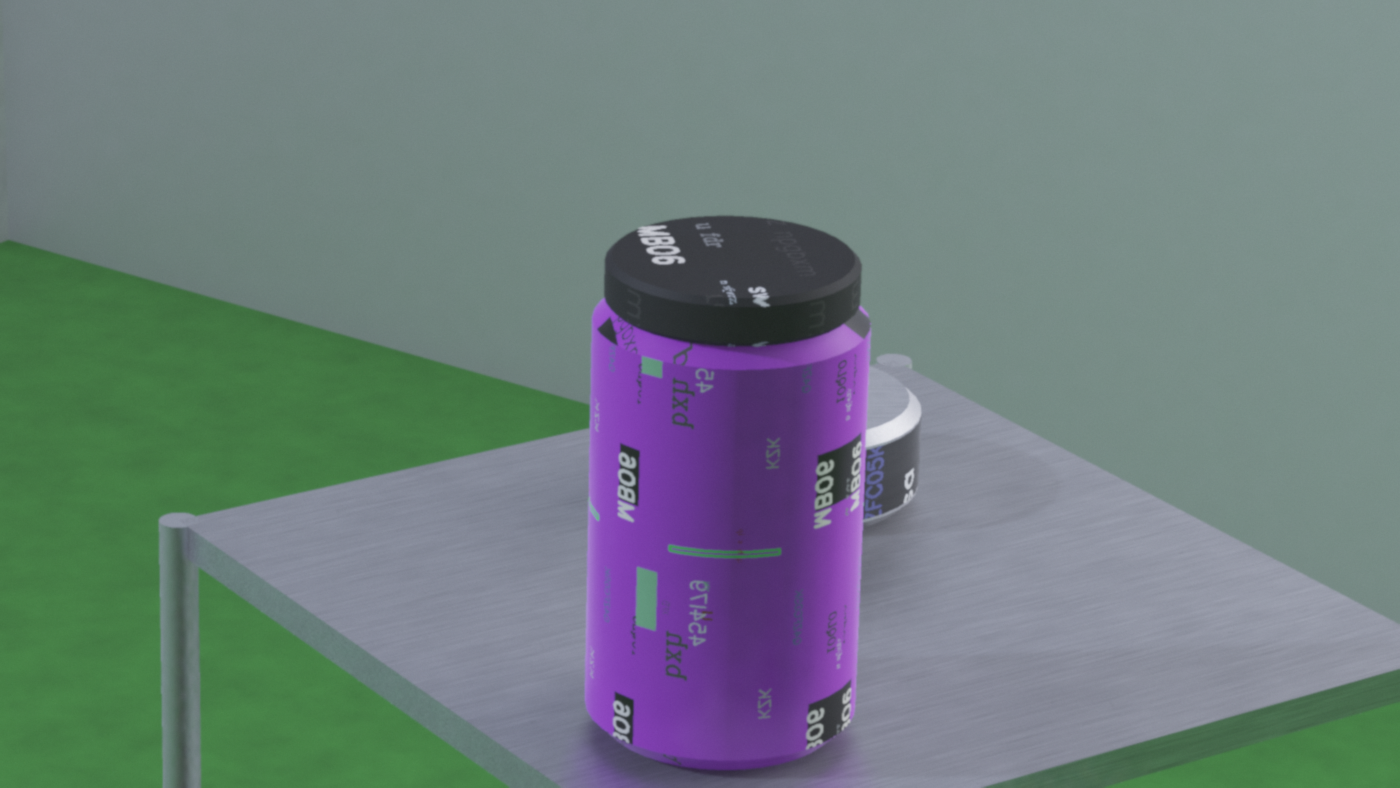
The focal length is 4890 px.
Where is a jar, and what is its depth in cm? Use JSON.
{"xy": [726, 491], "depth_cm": 141.5}
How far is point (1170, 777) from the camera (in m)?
4.246
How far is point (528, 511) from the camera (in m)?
1.636
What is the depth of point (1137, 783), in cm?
423.3
